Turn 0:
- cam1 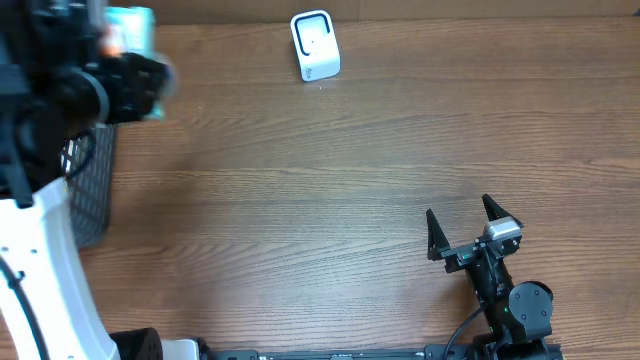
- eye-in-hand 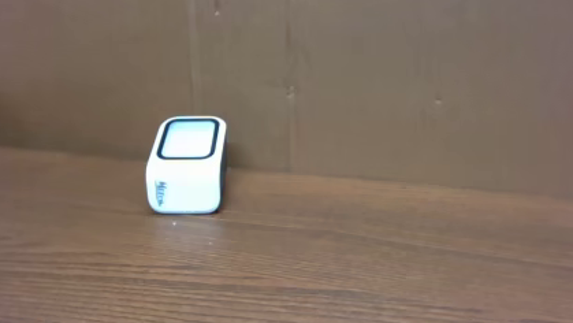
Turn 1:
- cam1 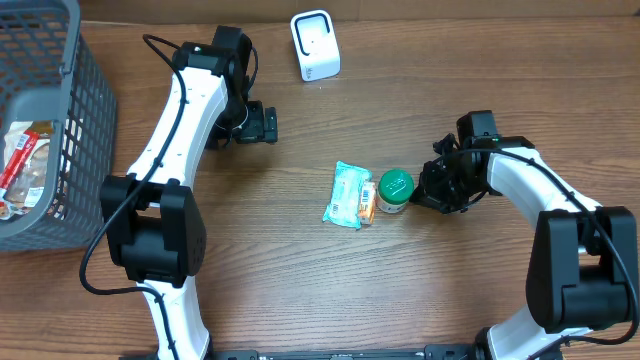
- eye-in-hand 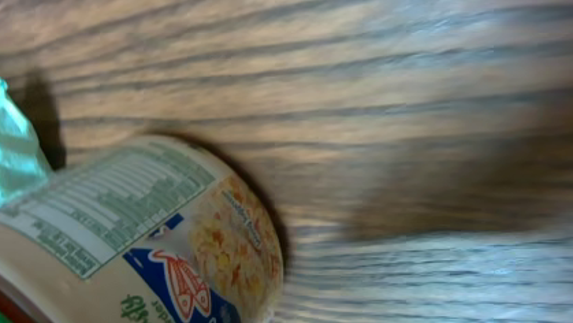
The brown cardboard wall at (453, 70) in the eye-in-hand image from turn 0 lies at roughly 56.1 centimetres from the camera.
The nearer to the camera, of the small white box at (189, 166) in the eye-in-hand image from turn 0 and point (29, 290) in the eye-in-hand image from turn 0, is point (29, 290) in the eye-in-hand image from turn 0.
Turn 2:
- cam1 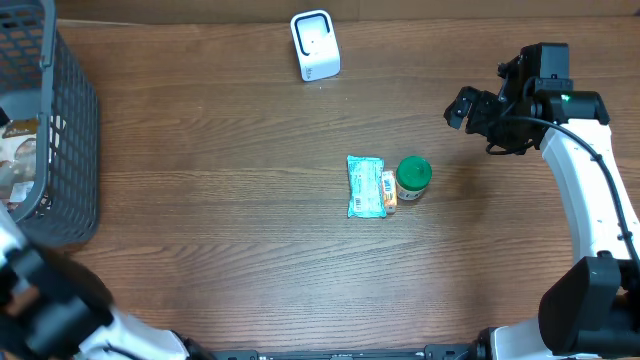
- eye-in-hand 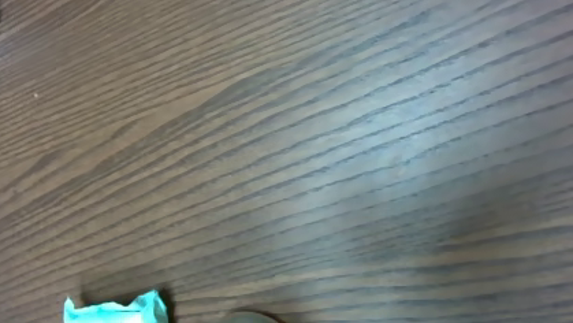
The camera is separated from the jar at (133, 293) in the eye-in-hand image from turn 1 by 7.7 centimetres.
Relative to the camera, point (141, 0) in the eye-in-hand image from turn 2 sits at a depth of 29.1 centimetres.
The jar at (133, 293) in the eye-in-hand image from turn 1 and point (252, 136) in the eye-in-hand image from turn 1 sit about 4.7 centimetres from each other.
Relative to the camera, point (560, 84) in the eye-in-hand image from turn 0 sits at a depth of 53.7 centimetres.
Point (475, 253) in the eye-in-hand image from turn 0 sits 45.8 centimetres from the camera.
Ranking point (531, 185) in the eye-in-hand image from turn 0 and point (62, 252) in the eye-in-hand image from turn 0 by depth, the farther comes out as point (531, 185) in the eye-in-hand image from turn 0.
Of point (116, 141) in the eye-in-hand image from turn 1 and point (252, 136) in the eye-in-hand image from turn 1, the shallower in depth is point (252, 136) in the eye-in-hand image from turn 1.
